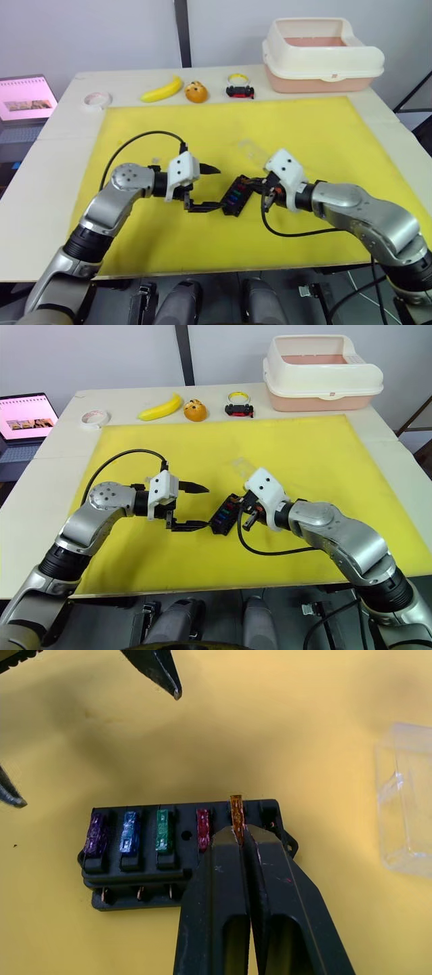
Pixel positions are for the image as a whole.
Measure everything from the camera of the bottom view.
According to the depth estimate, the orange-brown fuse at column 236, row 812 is 11.2 centimeters from the camera.
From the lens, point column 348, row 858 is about 14.1 centimeters away.
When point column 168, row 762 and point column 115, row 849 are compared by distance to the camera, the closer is point column 115, row 849.
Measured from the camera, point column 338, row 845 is 14.4 centimeters away.
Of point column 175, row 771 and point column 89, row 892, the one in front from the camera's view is point column 89, row 892.
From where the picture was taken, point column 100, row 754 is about 17.0 centimeters away.
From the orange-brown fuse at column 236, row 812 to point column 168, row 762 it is 7.5 centimeters.
